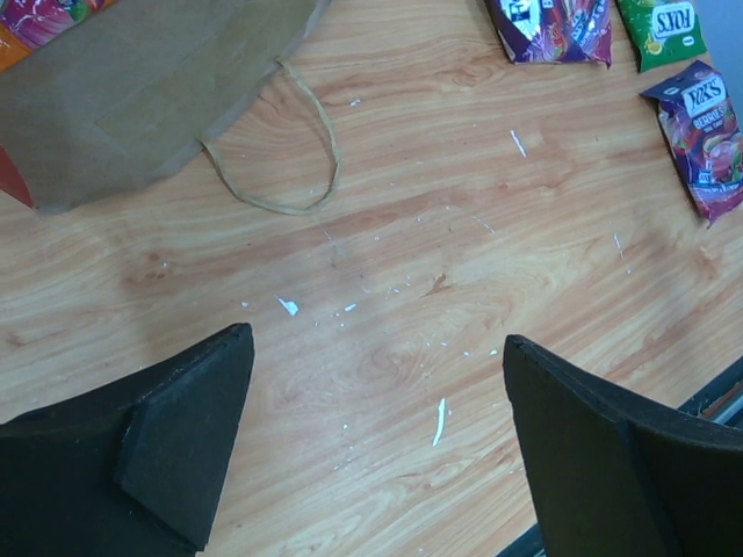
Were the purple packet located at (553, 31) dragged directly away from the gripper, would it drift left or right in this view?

right

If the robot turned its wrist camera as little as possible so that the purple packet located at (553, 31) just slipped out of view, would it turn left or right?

left

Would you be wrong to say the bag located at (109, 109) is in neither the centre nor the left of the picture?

yes

